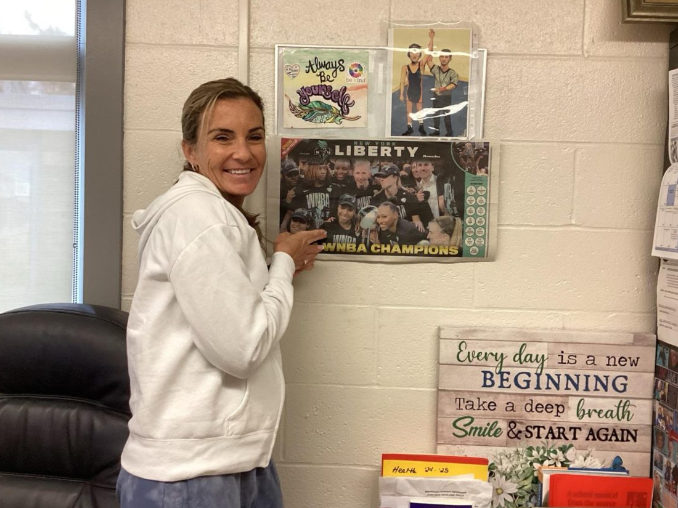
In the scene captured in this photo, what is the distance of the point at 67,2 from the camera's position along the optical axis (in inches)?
63.3

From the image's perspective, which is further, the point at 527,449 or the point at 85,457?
the point at 527,449

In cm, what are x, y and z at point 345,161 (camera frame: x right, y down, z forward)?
(2, -24, 153)

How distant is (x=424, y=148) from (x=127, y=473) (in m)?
1.01

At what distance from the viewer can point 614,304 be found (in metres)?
1.55

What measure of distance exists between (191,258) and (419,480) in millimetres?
833

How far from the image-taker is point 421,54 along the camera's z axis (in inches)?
59.5

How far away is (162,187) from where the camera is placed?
5.11ft

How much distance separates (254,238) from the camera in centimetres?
119

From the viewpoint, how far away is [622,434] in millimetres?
1531

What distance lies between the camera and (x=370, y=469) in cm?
158

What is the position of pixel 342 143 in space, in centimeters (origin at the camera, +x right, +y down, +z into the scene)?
(1, -29, 152)

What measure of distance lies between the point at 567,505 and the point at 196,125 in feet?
4.12

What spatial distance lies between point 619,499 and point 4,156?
6.01 ft

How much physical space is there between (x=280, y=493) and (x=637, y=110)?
129cm

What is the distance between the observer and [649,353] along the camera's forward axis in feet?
4.96

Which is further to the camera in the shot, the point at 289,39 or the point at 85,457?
the point at 289,39

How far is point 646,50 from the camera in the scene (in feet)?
4.94

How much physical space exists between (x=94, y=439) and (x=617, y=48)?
157 cm

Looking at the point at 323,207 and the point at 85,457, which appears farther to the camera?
the point at 323,207

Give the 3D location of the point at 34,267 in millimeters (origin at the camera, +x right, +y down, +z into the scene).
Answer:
(-842, 37, 1637)
